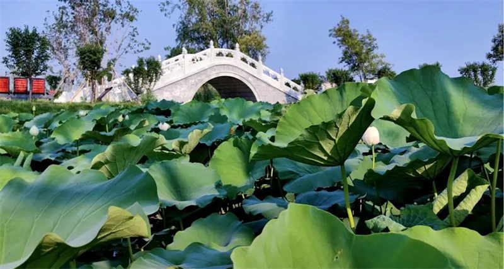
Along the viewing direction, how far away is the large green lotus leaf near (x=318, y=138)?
The distance from the camera to the large green lotus leaf near (x=318, y=138) is 2.39 m.

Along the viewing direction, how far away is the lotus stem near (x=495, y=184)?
The distance from the camera to the lotus stem near (x=495, y=184) is 2.38 m.

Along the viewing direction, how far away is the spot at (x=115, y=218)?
The distance from the camera to the spot at (x=115, y=218) is 2.35 m.

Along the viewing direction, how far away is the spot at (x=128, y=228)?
The distance from the camera to the spot at (x=128, y=228) is 2.35 m.

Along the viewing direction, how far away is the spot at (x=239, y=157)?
The distance from the camera to the spot at (x=239, y=157) is 2.52 m.

